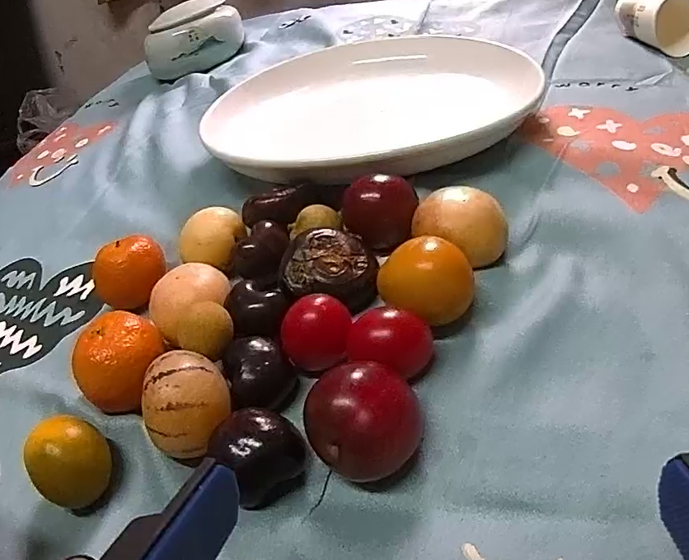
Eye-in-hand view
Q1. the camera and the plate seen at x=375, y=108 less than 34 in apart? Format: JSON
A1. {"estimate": true}

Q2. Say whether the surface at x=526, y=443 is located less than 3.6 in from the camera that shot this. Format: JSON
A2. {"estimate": false}

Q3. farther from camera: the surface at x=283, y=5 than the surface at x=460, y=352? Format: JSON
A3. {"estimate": true}

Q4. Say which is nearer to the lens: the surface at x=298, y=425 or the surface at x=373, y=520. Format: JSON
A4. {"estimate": "surface at x=373, y=520"}

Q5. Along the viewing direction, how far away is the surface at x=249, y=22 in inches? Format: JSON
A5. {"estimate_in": 29.4}

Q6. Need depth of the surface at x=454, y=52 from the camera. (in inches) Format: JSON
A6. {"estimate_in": 16.4}

